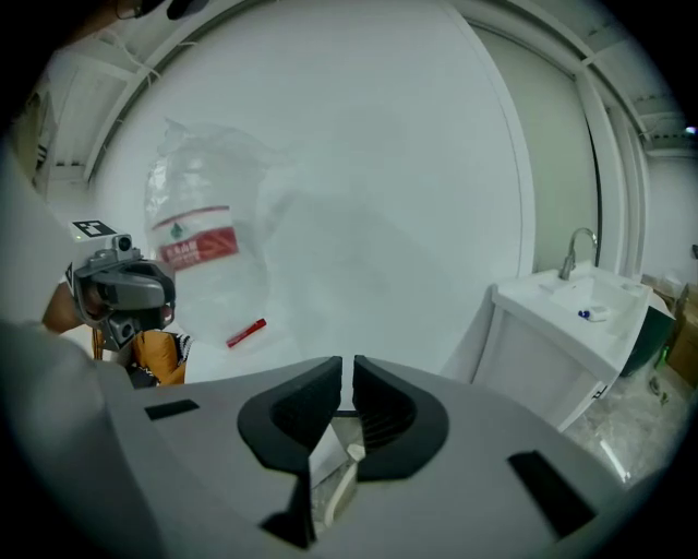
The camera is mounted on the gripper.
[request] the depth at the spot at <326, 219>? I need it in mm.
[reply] Approx. 542 millimetres
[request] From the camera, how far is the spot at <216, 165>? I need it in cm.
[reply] Approx. 23.0 centimetres
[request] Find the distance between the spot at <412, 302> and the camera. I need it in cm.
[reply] Approx. 60.1 centimetres
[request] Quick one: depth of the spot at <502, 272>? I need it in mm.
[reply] Approx. 549 millimetres
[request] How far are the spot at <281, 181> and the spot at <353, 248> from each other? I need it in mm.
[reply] Approx. 351 millimetres
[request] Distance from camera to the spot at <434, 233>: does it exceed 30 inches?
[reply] No
